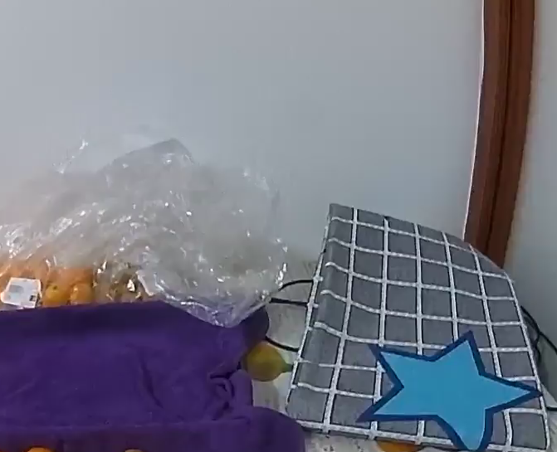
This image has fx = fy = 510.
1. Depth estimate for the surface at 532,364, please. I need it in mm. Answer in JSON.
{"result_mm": 445}
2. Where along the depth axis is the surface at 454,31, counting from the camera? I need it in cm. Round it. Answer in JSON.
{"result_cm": 65}
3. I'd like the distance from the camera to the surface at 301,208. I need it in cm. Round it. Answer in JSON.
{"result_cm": 73}
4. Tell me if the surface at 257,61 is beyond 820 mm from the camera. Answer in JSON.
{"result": false}
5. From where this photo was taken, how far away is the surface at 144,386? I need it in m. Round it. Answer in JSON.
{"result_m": 0.44}
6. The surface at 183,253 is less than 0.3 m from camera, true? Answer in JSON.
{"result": false}
